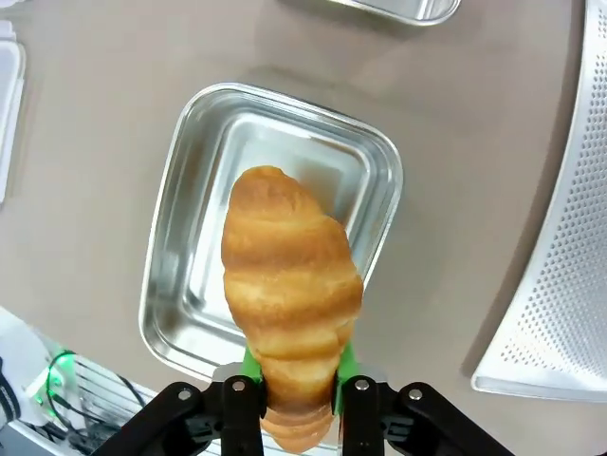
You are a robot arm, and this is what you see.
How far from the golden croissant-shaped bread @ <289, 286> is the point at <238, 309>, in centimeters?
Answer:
I'd say 1.9 centimeters.
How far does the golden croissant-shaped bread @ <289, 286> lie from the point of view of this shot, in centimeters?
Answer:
10.3 centimeters.
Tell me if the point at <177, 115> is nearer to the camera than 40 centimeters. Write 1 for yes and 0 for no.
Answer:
1
